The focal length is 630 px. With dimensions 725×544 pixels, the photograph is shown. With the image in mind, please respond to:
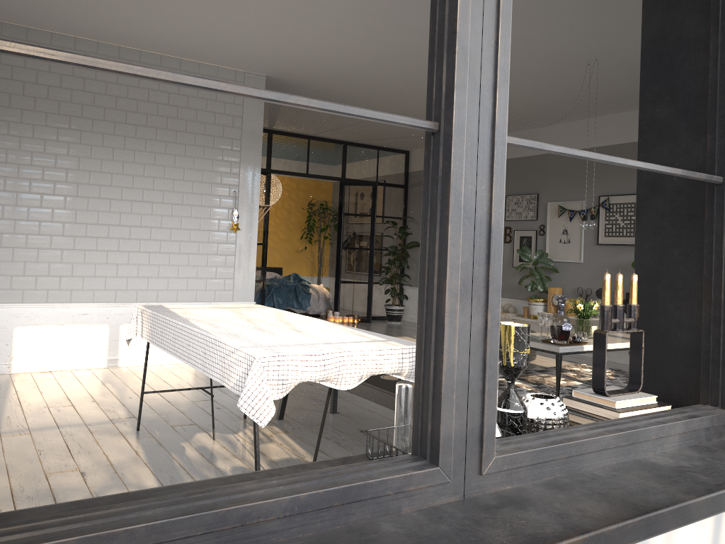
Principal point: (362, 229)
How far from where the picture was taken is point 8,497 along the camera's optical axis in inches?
112

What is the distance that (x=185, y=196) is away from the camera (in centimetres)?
618

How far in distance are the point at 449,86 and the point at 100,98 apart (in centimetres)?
548

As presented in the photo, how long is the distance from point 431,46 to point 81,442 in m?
3.48

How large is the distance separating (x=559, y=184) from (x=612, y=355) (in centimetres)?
230

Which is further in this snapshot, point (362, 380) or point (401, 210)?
point (401, 210)

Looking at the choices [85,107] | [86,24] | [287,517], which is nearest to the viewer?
[287,517]

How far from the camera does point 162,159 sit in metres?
6.06

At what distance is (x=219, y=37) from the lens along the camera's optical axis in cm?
551

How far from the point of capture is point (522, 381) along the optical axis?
5936 millimetres

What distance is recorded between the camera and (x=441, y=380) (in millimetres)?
986

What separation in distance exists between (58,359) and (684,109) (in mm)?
5506

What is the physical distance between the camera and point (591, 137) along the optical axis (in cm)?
795

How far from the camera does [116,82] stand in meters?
5.84

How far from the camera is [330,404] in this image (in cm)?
453

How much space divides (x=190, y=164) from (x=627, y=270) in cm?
512

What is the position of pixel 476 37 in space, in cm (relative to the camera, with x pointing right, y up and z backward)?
(19, 32, -103)

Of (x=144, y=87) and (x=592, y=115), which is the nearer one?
(x=144, y=87)

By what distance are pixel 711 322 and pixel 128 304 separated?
17.6 feet

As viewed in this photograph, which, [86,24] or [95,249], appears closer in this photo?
[86,24]

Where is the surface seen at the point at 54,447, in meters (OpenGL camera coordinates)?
(-1.74, -1.23, -3.53)

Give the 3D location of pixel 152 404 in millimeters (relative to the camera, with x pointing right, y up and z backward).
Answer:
(-1530, -1274, -4565)

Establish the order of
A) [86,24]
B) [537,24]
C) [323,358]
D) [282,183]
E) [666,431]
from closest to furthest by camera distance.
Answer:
[666,431]
[323,358]
[537,24]
[86,24]
[282,183]
